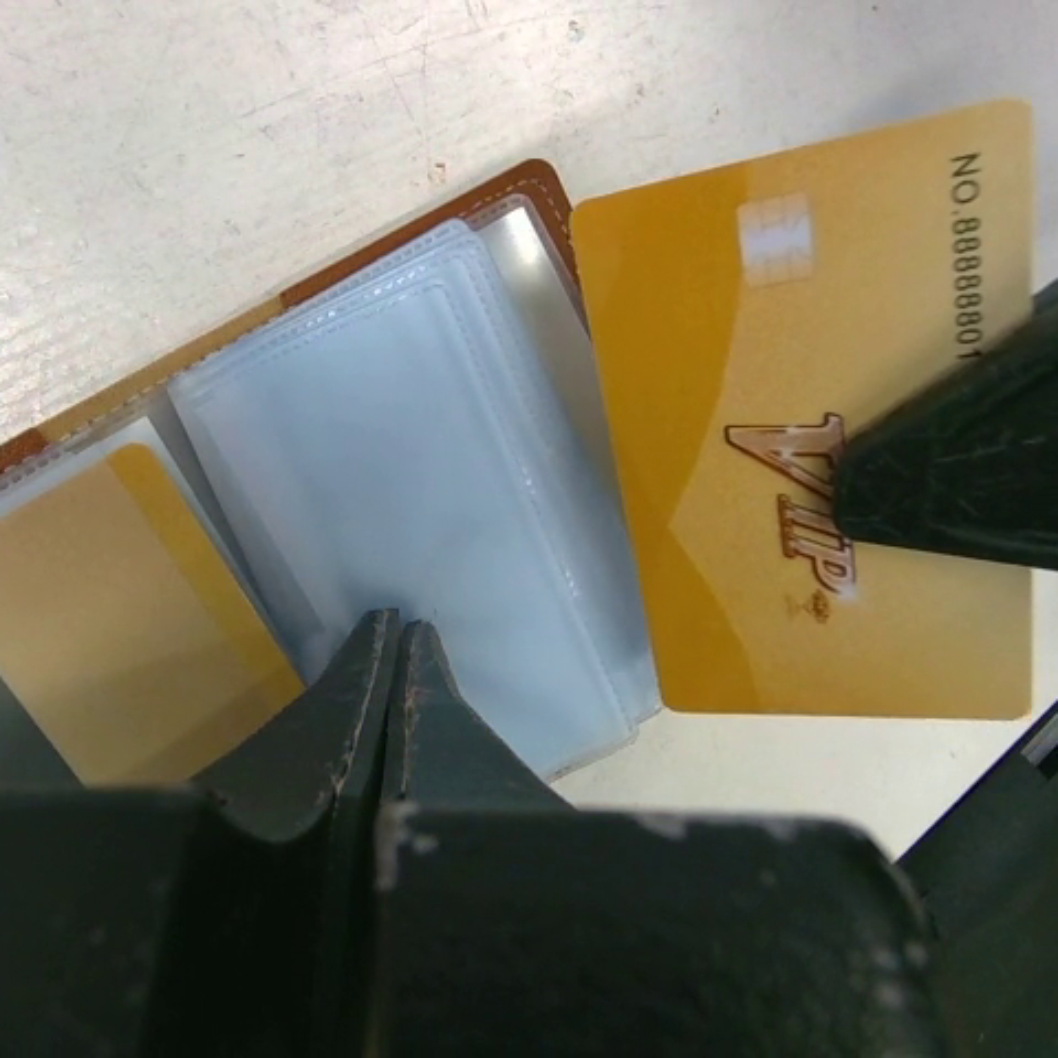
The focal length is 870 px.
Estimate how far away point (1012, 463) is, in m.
0.103
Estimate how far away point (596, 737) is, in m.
0.164
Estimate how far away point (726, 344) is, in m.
0.117
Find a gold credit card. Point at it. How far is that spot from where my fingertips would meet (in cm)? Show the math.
Where the fingertips would meet: pixel (398, 639), depth ≈ 14.9 cm
Gold credit card: pixel (776, 296), depth ≈ 11.2 cm
Forward = object depth - fingertip depth = 11.2 - 14.9 = -3.7 cm
Right of the fingertips ≈ 5.0 cm
Down from the fingertips ≈ -4.9 cm
Total distance = sqrt(forward^2 + right^2 + down^2) = sqrt((-3.7)^2 + 5.0^2 + (-4.9)^2) = 7.9 cm
